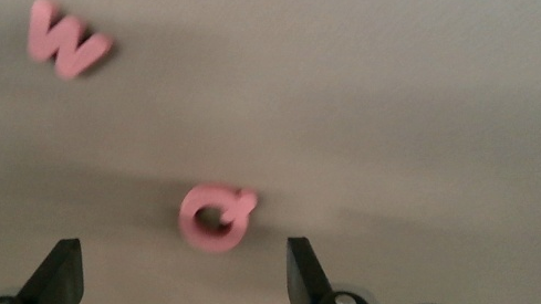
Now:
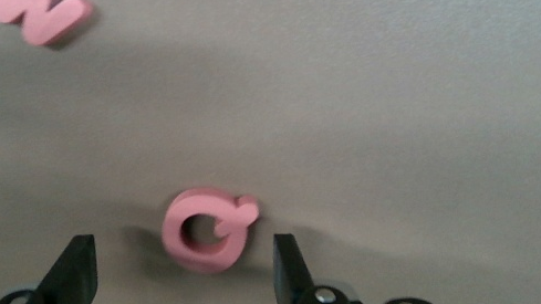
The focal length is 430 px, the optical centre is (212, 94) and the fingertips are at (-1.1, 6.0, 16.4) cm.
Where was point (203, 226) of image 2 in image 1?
[212, 214]
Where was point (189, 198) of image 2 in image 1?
[199, 192]
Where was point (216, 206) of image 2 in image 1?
[221, 198]
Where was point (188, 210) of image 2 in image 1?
[198, 203]
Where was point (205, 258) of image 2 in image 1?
[213, 240]
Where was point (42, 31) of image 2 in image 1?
[72, 66]
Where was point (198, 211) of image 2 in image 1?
[207, 203]
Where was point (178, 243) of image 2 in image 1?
[191, 230]
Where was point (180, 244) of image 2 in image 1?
[193, 230]
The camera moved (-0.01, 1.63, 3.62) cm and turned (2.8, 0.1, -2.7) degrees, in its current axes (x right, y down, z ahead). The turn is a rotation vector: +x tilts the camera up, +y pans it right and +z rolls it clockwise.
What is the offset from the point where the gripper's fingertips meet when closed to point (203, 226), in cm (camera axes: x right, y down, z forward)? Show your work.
In image 1: (212, 214)
Lens distortion: small
Corrected for the turn = (212, 214) rotated by (-2.8, -0.1, 2.7) degrees = (205, 237)
Shift in y = 237 − 226 = 11 px
Pixels from centre = 237 − 94 = 143 px
Depth = (focal length × move down − pixels from centre × move ahead) / shift = (430 × 1.63 − 143 × 3.62) / 11 = (700.9 − 517.66) / 11 = 183.24 / 11 = 16.7 cm
Right of the camera = (x − centre x) × depth / focal length = (203 − 212) × 16.7 / 430 = -0.3 cm
Down from the camera = (y − centre y) × depth / focal length = (226 − 94) × 16.7 / 430 = 5.1 cm
From the fingertips = (right, down, depth) − fingertips = (-0.3, 5.1, 16.7) − (-1.1, 6.0, 16.4) = (0.8, -0.9, 0.3) cm
If I closed now, would that point be between the fingertips? yes
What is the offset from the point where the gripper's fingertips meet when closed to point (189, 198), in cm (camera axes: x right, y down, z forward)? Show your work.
In image 1: (199, 192)
Lens distortion: small
Corrected for the turn = (199, 192) rotated by (-2.8, -0.1, 2.7) degrees = (193, 214)
Shift in y = 214 − 198 = 16 px
Pixels from centre = 214 − 94 = 120 px
Depth = (focal length × move down − pixels from centre × move ahead) / shift = (430 × 1.63 − 120 × 3.62) / 16 = (700.9 − 434.4) / 16 = 266.5 / 16 = 16.7 cm
Right of the camera = (x − centre x) × depth / focal length = (189 − 212) × 16.7 / 430 = -0.9 cm
Down from the camera = (y − centre y) × depth / focal length = (198 − 94) × 16.7 / 430 = 4.0 cm
From the fingertips = (right, down, depth) − fingertips = (-0.9, 4.0, 16.7) − (-1.1, 6.0, 16.4) = (0.2, -2.0, 0.3) cm
If I closed now, would that point be between the fingertips? no
